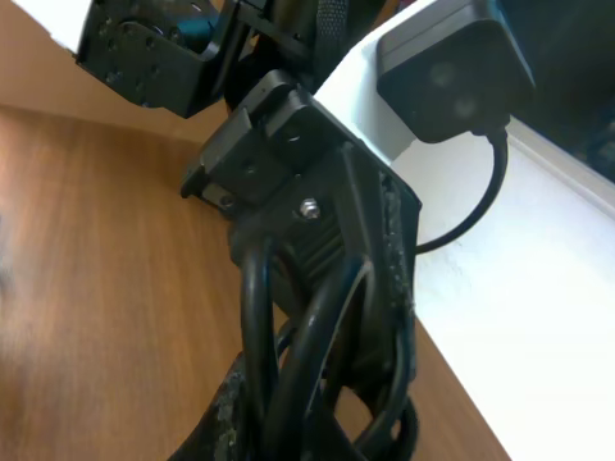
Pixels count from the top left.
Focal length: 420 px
Question: Find the real distance, not the image one, between the point at (113, 269) and the point at (443, 287). I need it in meters.
Answer: 0.589 meters

Question: In terms of depth, which comes first from the camera: the point at (113, 269) or the point at (221, 31)?
Answer: The point at (221, 31)

Question: Does the camera see the point at (259, 86) from a shorter distance than the point at (591, 170)? Answer yes or no.
Answer: Yes

Question: Depth estimate for the point at (443, 287), please. I need it in meters.
Answer: 0.809 meters

